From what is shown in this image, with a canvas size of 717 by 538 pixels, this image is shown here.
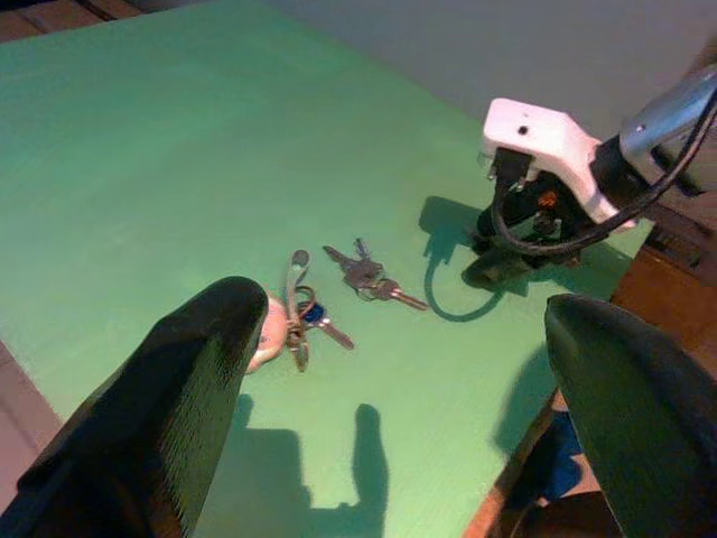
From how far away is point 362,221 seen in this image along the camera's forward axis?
1.219 ft

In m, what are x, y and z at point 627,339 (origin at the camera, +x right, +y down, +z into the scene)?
(0.044, 0.011, 0.076)

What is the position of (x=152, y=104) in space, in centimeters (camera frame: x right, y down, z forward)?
(-19.8, -15.8, 43.3)

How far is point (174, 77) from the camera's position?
0.470 m

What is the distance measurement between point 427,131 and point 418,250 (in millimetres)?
172

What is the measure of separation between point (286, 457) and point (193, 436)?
7.68 inches

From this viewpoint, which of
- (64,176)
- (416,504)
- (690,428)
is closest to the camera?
(690,428)

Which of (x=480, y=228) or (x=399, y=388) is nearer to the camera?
(x=399, y=388)

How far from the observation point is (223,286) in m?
0.096

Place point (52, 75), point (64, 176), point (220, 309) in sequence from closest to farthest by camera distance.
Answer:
point (220, 309), point (64, 176), point (52, 75)

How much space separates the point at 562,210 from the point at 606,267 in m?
0.134

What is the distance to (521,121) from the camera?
0.860 feet

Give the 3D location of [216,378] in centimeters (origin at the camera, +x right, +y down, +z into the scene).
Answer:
(-2.5, 1.8, 7.8)

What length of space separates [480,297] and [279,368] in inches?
6.19

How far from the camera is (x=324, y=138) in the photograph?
0.439 metres

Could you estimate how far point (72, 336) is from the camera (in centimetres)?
27.1

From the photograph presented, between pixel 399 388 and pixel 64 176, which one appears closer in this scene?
pixel 399 388

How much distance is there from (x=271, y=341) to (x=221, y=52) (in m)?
0.396

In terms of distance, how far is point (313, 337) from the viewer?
297 millimetres

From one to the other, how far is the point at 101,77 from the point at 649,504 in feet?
1.760

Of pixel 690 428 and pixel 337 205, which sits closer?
pixel 690 428

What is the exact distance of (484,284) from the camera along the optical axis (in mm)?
352

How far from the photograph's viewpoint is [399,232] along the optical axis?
371 millimetres
